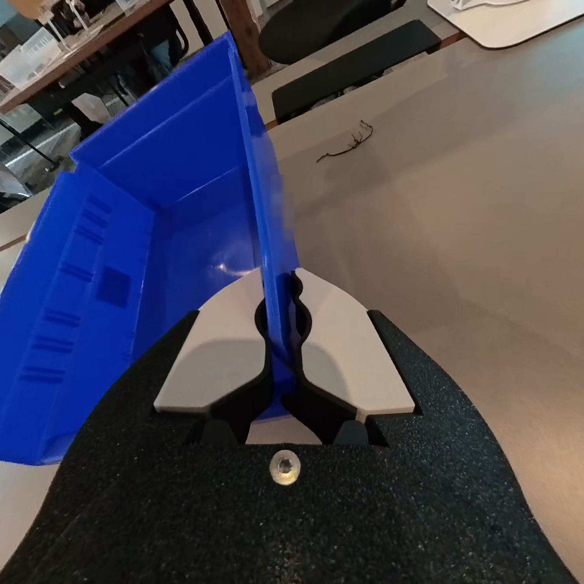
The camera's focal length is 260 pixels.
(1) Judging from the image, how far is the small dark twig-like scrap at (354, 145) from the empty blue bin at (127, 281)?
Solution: That's roughly 12.5 inches.
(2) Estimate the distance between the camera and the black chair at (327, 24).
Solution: Its depth is about 39.8 inches.
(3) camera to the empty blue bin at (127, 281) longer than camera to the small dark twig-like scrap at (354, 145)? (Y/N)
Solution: N
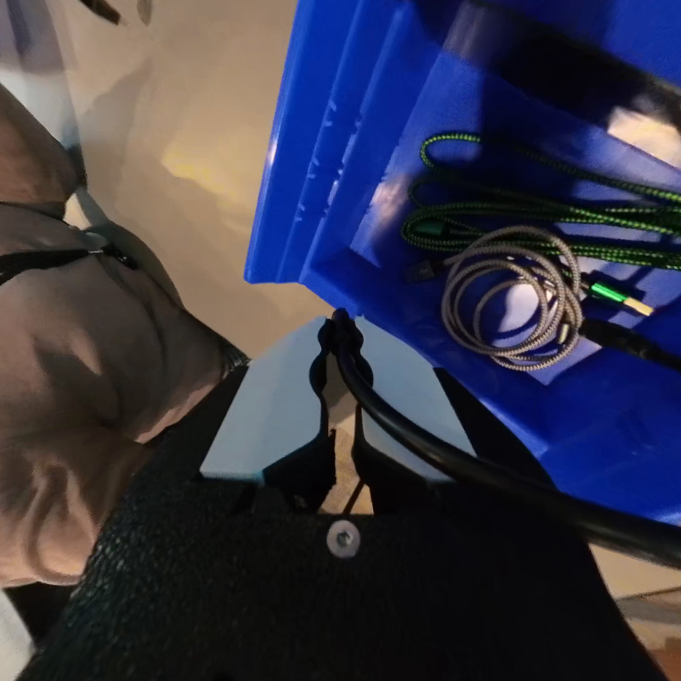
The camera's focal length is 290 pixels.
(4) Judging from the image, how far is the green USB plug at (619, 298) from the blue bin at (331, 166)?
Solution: That's roughly 6.6 inches.
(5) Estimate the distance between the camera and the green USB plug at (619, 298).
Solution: Its depth is about 6.0 inches.
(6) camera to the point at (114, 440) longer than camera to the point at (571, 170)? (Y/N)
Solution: Y
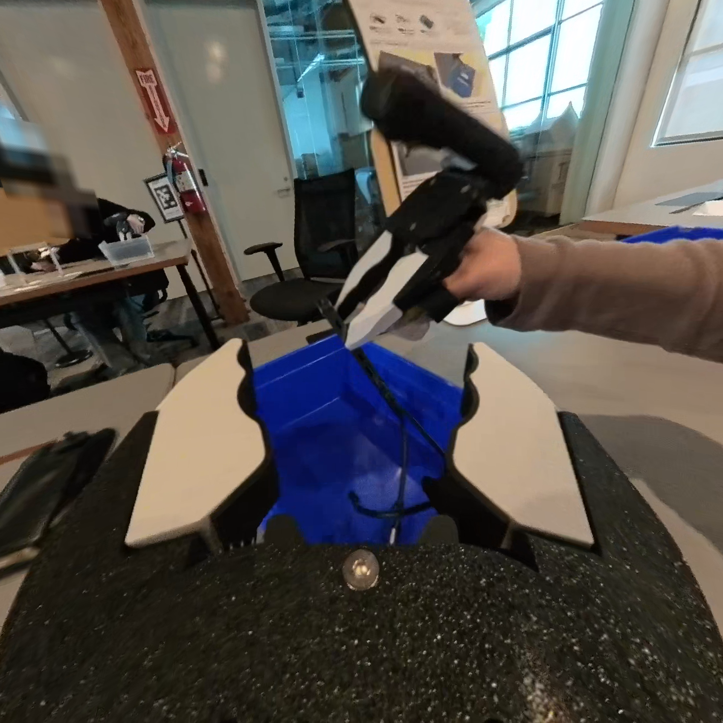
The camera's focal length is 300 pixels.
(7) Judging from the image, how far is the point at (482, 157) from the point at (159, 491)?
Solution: That's roughly 9.5 inches.
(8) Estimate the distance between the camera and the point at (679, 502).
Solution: Its depth is about 11.1 inches.
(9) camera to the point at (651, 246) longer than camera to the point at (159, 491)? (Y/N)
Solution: Y
